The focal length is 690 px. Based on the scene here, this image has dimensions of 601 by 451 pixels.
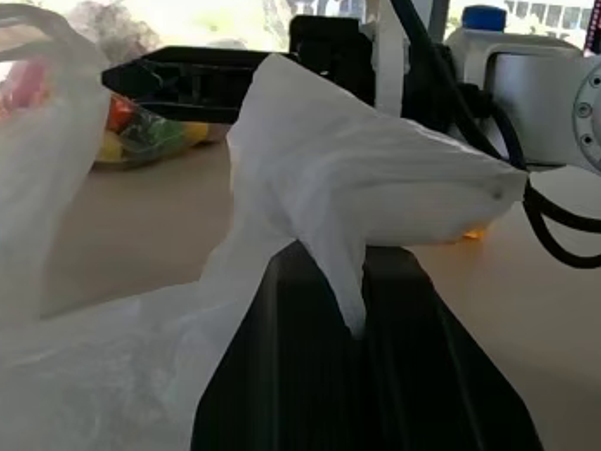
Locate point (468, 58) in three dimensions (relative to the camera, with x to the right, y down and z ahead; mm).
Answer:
(71, -71, 290)

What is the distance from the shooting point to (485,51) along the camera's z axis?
11.36 inches

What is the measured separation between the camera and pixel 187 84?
254 mm

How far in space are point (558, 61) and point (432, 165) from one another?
210 mm

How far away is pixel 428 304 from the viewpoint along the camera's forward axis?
7.2 cm

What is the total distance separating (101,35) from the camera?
0.638 meters

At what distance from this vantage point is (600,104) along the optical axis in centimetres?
27.2

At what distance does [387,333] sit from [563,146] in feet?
0.799

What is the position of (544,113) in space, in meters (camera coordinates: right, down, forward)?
(0.100, -0.046, 0.284)

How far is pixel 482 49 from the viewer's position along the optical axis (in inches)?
11.37

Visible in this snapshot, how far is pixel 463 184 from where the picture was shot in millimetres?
96

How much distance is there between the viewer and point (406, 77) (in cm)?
26.2

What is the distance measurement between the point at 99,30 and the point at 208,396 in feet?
2.090

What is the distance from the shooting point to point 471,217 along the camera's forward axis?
3.82 inches

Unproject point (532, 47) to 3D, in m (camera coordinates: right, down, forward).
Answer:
(0.095, -0.073, 0.283)
